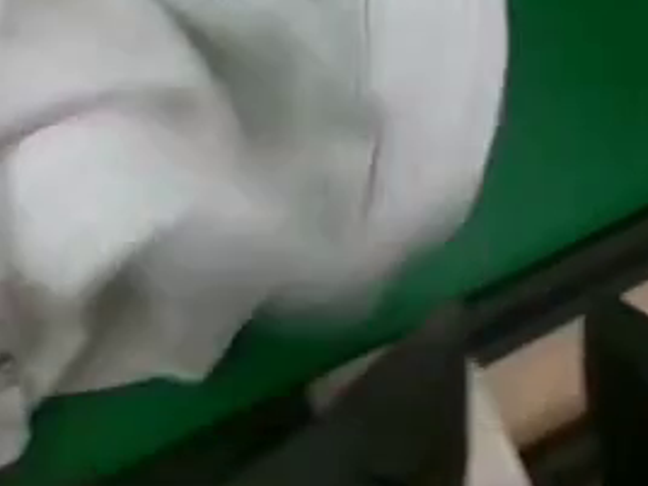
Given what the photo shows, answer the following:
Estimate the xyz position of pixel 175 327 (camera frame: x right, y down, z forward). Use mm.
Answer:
(-43, 25, 243)

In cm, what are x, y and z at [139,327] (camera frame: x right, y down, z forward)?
(-5.3, 2.5, 24.2)

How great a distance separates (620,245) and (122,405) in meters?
0.170

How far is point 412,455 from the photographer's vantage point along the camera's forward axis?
0.065 metres

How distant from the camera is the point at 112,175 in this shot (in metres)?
0.216

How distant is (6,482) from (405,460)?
0.711ft

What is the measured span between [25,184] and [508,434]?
0.165 metres

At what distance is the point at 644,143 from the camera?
0.270m

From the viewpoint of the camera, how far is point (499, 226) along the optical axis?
0.871 ft

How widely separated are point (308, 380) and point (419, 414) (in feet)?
0.620

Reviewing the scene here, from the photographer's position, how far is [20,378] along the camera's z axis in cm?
24.2

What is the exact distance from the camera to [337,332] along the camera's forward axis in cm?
25.9

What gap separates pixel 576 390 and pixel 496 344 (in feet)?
0.122

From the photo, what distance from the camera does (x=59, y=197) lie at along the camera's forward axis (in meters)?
0.216

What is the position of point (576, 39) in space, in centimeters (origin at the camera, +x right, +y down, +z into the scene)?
(9.1, -7.3, 26.8)

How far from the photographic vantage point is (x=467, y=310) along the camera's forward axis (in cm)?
25.5

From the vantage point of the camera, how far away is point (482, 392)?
24.3 centimetres

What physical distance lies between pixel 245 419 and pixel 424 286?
71 millimetres
